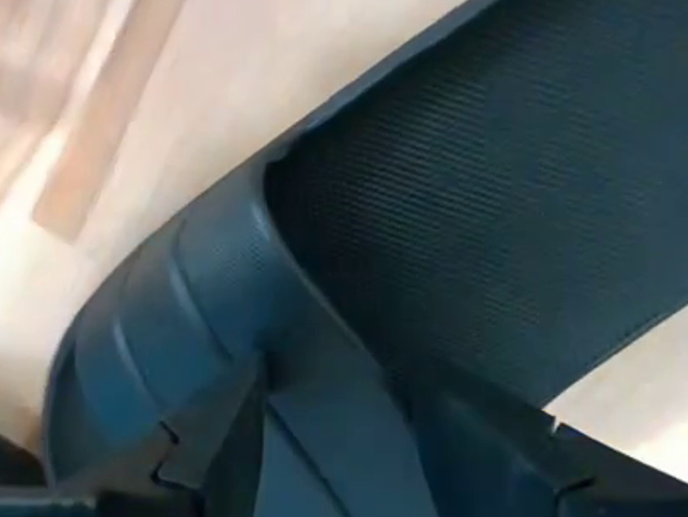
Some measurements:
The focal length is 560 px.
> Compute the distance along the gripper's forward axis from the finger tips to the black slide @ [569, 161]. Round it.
About 2 cm
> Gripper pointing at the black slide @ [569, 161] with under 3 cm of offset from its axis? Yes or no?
No
